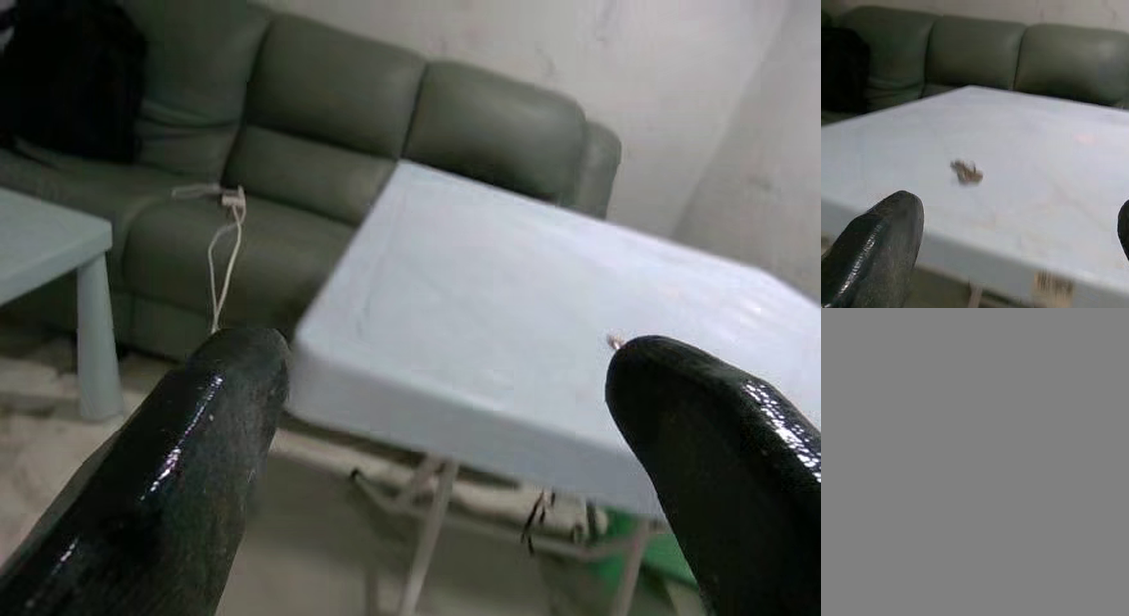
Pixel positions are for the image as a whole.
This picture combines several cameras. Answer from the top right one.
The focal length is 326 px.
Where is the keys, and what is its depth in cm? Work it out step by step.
Position in the image: (966, 171)
Opposite edges: (954, 172), (982, 172)
Apparent size = 982 - 954 = 28 px
True size ≈ 3.3 cm
Distance from the camera = focal length × true size / apparent size = 326 × 3.3 / 28 = 38.4 cm
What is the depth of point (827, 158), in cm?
39.2
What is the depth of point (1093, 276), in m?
0.25
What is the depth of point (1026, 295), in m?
0.27
